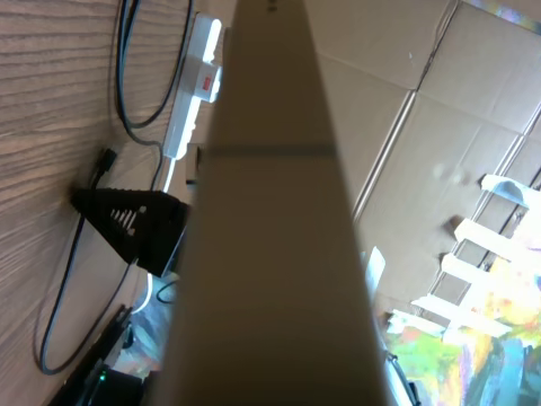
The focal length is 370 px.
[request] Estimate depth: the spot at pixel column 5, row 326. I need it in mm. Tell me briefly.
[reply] The camera sees the spot at pixel column 5, row 326 at a depth of 284 millimeters.
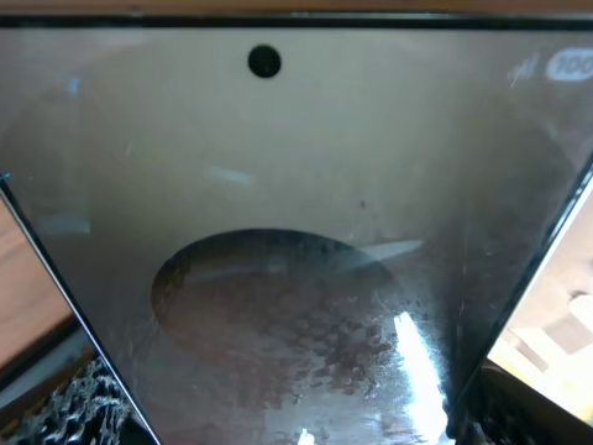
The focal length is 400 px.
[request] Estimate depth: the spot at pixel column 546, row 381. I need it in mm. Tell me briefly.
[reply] The camera sees the spot at pixel column 546, row 381 at a depth of 1060 millimeters.
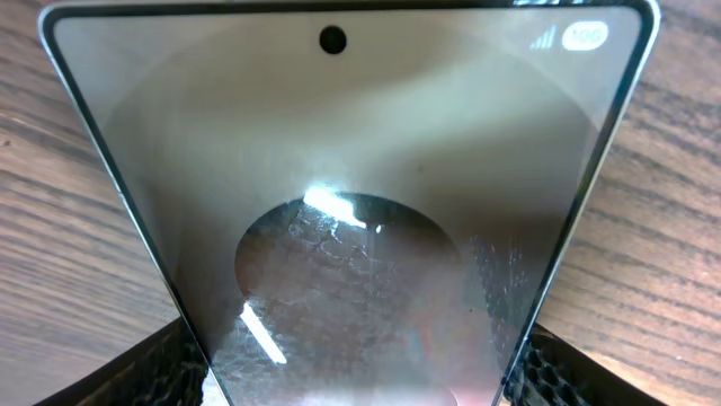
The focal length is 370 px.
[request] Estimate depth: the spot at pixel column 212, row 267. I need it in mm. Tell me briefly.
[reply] The camera sees the spot at pixel column 212, row 267 at a depth of 72 millimeters.
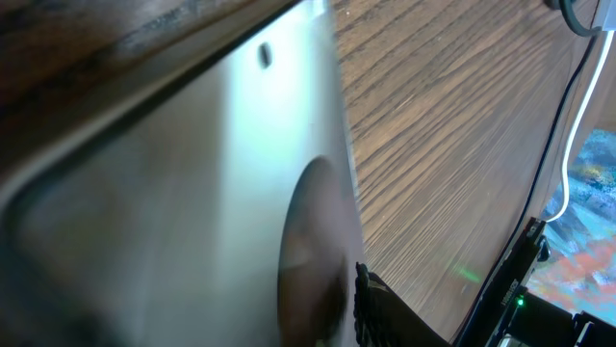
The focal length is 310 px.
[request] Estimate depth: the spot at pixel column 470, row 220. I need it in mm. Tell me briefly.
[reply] The camera sees the spot at pixel column 470, row 220 at a depth of 247 millimeters.
